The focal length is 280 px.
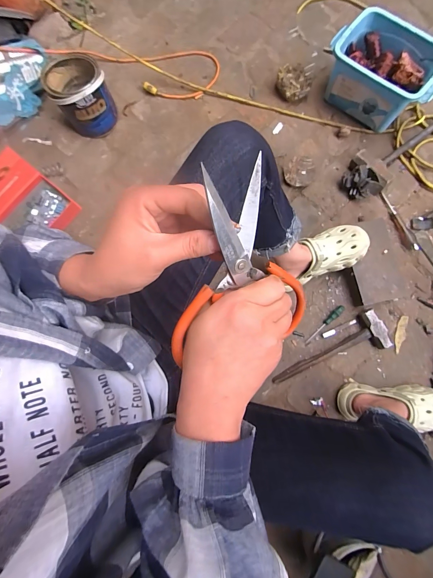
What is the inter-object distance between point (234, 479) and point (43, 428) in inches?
5.77

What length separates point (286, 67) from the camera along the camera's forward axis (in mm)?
832

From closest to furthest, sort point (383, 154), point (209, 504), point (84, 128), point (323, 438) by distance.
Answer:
point (209, 504)
point (323, 438)
point (383, 154)
point (84, 128)

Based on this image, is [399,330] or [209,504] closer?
[209,504]

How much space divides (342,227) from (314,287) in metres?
0.17

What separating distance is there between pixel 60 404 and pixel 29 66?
1128 millimetres

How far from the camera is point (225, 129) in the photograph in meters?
0.38

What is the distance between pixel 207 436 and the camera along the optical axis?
0.705 ft

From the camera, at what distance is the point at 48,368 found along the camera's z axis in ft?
0.75

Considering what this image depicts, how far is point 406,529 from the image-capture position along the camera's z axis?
0.29 metres

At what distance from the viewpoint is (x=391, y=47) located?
75.0 cm

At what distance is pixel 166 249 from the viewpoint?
8.55 inches

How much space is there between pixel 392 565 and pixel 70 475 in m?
0.83

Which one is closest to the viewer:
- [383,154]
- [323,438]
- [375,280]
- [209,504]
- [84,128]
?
[209,504]

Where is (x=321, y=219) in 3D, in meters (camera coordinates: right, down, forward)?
(0.305, -0.202, 0.812)

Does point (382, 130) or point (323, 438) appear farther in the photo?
point (382, 130)

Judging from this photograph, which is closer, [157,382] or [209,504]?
[209,504]

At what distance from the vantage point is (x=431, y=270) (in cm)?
74.9

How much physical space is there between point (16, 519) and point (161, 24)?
1.30 m

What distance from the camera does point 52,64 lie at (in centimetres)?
81.0

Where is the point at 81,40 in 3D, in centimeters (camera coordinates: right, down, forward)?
(-47.1, -86.8, 98.0)

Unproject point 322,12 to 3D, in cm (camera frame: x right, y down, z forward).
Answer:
(33.6, -87.3, 88.7)

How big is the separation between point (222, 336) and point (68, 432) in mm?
136
